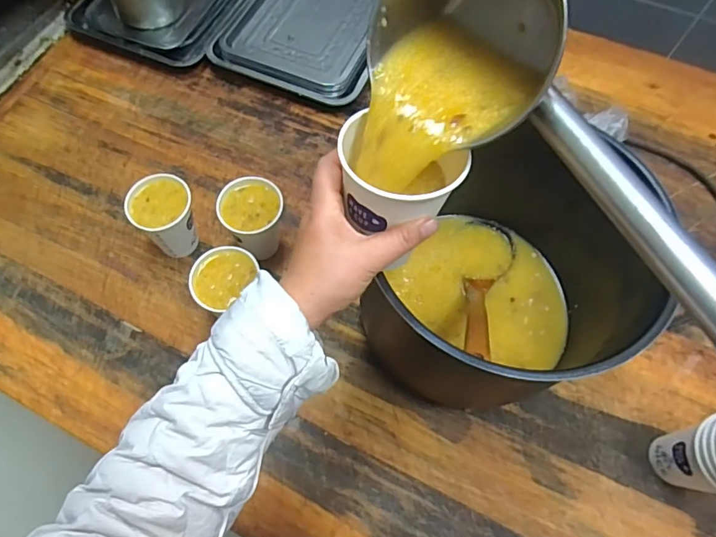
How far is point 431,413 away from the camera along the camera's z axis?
668 millimetres

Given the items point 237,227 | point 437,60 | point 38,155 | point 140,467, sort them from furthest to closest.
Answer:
point 38,155 → point 237,227 → point 437,60 → point 140,467

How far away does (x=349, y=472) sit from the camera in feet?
2.066

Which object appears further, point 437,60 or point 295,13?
point 295,13

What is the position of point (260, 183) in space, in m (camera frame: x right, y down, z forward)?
(-0.137, -0.118, 0.671)

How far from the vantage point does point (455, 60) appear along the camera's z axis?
0.346m

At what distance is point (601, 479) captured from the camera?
2.128ft

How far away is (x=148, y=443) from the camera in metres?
0.305

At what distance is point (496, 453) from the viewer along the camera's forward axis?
65.0cm

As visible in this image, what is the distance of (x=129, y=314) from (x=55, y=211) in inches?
9.70

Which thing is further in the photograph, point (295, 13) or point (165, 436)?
point (295, 13)

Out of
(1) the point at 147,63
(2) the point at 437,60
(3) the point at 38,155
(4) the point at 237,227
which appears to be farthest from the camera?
(1) the point at 147,63

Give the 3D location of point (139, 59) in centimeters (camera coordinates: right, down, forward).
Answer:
(-43.0, -40.9, 93.0)

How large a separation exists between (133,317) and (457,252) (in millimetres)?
482

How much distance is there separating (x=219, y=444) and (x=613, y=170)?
275mm

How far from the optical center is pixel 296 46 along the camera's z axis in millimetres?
909

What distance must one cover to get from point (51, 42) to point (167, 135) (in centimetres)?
36.0

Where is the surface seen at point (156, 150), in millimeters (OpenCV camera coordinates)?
(-357, -207, 838)

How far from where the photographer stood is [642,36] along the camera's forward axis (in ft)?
4.957

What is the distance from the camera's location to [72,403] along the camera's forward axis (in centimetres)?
65.1

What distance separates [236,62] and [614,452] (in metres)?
0.865

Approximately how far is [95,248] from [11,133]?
0.315 m

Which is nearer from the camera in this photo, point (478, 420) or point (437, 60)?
point (437, 60)
